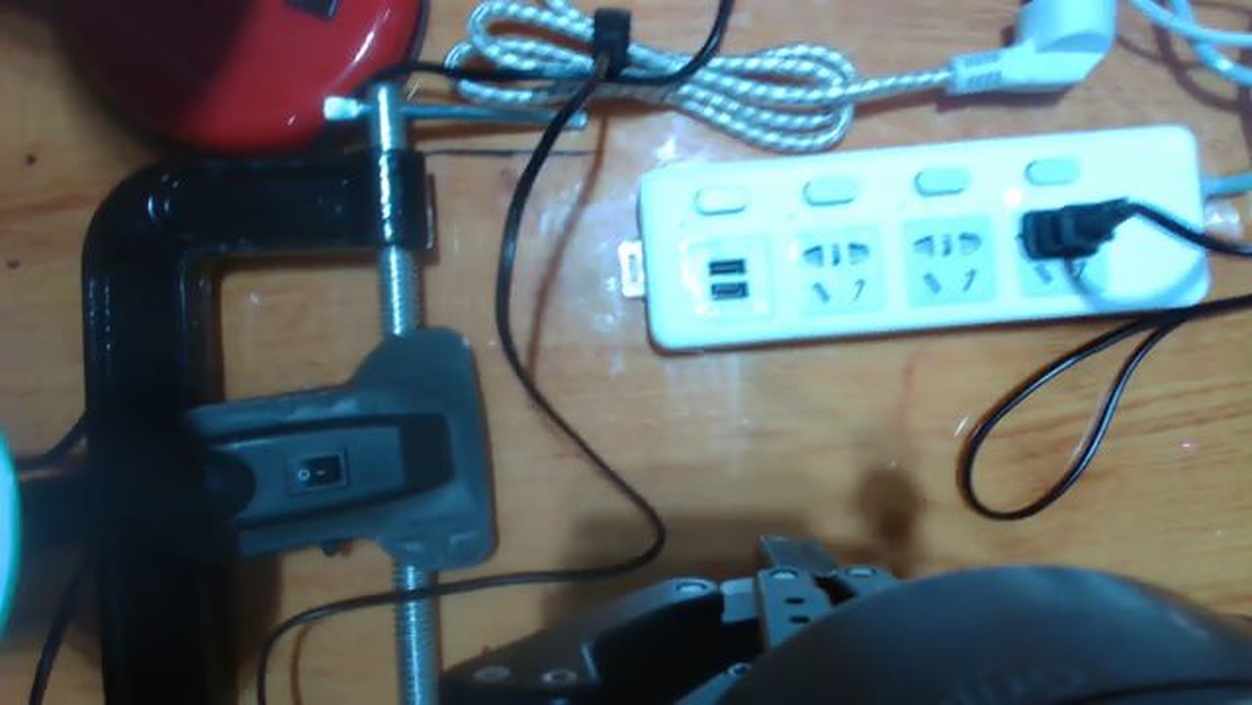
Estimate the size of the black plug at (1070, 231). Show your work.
Actual span ≈ 3.3 cm
Edges: (1021, 237), (1115, 226)
Span in the image = √((1115 − 1021)² + (237 − 226)²) = 95 px
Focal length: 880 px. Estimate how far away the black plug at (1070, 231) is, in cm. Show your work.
Distance from the camera = focal length × actual span ÷ span in the image = 880 × 3.3 ÷ 95 = 30.6 cm
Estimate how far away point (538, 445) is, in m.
0.367
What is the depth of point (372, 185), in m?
0.339
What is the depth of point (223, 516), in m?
0.304
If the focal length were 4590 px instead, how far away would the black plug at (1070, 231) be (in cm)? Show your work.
Distance from the camera = focal length × actual span ÷ span in the image = 4590 × 3.3 ÷ 95 = 159.4 cm
